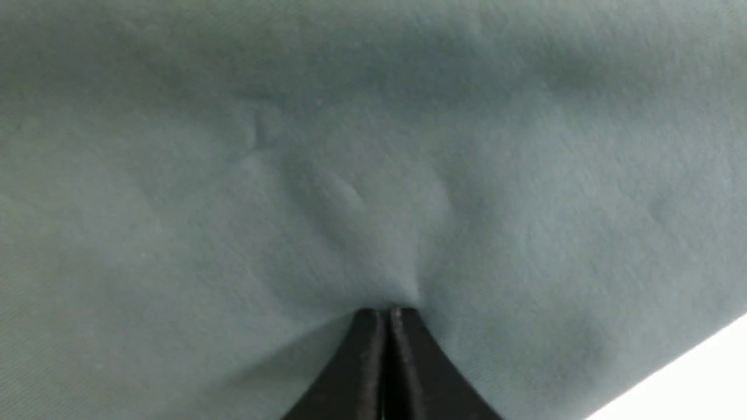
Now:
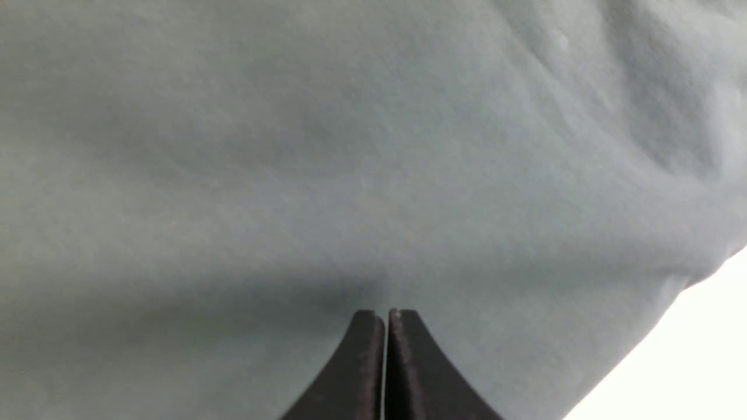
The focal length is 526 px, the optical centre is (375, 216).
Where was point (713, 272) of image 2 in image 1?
out of view
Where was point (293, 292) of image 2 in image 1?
[547, 45]
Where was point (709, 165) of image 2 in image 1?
out of view
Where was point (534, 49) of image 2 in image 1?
out of view
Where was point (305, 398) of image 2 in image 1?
on the gripper
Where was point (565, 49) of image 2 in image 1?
out of view
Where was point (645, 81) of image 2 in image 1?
out of view
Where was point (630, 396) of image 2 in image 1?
out of view
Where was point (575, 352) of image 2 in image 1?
out of view
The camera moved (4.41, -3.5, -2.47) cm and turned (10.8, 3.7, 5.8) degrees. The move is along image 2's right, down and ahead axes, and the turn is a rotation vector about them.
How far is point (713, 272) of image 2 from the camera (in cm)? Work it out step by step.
Match in image 1: out of view, so can't triangulate
Depth ≈ 17.6 cm
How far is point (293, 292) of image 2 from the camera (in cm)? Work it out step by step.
Match in image 1: (547, 45)
Lens distortion: small
Corrected for the turn = (547, 45) rotated by (-10.8, -3.7, -5.8) degrees = (491, 138)
Disparity in x = 491 − 293 = 198 px
Pixels from centre = 491 − 375 = 116 px
Depth = (focal length × move right − pixels from centre × move ahead) / disparity = (526 × 4.41 − 116 × (-2.47)) / 198 = (2319.66 − (-286.52)) / 198 = 2606.18 / 198 = 13.2 cm
